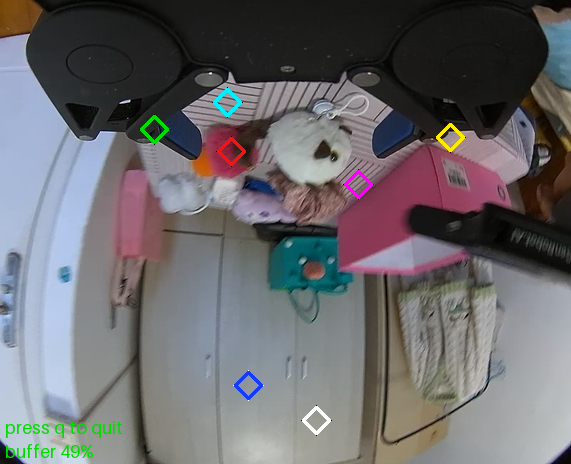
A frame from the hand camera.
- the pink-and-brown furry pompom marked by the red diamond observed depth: 0.285 m
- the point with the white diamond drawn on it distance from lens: 0.982 m
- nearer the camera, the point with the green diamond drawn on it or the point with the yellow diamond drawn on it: the point with the green diamond drawn on it
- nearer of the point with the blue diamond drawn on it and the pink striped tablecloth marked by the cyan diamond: the pink striped tablecloth marked by the cyan diamond
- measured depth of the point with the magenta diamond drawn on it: 0.416 m
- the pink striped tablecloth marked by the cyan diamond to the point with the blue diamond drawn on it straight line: 1.135 m
